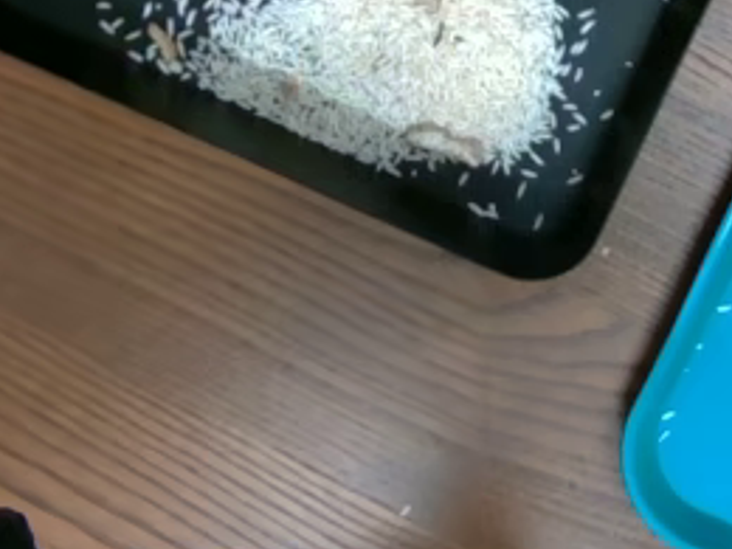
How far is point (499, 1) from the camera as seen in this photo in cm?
33.3

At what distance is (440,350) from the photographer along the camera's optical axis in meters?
0.375

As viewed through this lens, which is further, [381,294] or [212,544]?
[212,544]

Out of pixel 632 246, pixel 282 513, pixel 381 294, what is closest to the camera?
pixel 632 246

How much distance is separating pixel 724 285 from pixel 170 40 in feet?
0.773

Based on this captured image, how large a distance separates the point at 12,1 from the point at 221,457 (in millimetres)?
203

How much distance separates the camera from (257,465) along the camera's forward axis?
403mm

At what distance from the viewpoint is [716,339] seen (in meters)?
0.349

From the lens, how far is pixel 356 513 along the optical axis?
0.400 meters

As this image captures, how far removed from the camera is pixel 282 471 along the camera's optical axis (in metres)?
0.401

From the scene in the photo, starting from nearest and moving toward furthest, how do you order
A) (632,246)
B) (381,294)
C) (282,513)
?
(632,246) → (381,294) → (282,513)

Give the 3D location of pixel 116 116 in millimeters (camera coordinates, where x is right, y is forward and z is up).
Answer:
(-98, 378, 63)

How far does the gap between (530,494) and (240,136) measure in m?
0.188

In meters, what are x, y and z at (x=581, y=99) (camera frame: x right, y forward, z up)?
(0.081, 0.336, 0.066)

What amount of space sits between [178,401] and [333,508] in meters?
0.080

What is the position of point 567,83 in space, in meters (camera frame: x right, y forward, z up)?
(0.076, 0.335, 0.072)

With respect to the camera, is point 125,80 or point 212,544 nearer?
point 125,80

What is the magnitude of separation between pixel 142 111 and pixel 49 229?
2.63 inches

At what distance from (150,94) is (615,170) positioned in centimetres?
18.3

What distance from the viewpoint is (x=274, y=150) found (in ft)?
1.193

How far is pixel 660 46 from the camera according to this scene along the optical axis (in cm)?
32.5

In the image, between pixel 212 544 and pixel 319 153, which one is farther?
pixel 212 544

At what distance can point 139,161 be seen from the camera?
380 millimetres
